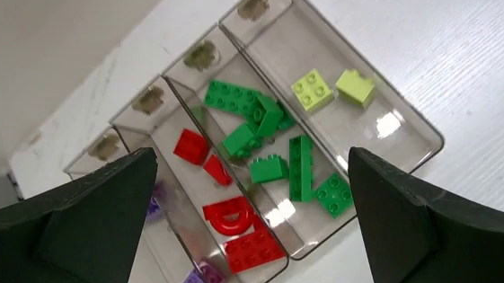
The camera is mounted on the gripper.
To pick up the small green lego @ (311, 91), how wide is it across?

3.1 cm

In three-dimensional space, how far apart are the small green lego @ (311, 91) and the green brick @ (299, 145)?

5.6 cm

